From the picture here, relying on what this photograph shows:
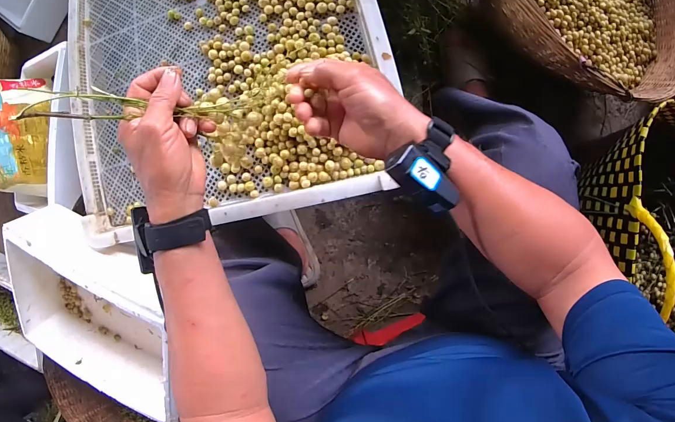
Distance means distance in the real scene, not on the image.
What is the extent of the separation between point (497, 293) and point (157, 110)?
0.42m

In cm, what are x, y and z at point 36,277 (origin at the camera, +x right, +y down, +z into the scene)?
(-65.8, 17.0, 58.2)

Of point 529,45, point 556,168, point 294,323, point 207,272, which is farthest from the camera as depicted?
point 529,45

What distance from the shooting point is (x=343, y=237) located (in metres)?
0.88

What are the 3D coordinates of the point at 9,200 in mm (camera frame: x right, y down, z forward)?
(-1094, 6, 835)

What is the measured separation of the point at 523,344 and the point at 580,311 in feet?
0.48

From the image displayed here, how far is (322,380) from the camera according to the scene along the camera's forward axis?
432 mm

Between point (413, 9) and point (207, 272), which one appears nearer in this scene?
point (207, 272)

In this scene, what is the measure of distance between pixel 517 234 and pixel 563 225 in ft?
0.16

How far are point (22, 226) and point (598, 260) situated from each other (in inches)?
35.19

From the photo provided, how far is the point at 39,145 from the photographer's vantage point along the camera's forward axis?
25.86 inches

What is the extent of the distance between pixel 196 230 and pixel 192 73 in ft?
1.23

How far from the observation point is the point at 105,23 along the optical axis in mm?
539

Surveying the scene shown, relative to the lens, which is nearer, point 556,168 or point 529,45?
point 556,168

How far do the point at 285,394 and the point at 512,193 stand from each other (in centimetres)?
34.7

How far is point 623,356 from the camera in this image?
0.623 feet

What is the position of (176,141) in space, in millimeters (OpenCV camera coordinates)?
(-134, -56, 276)

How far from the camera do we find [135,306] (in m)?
0.47

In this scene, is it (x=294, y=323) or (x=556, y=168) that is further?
(x=294, y=323)

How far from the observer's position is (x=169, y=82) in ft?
0.93

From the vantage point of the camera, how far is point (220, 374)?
12.21 inches

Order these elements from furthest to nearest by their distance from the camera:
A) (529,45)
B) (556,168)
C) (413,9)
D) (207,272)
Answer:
(413,9)
(529,45)
(556,168)
(207,272)

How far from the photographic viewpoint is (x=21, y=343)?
2.694ft
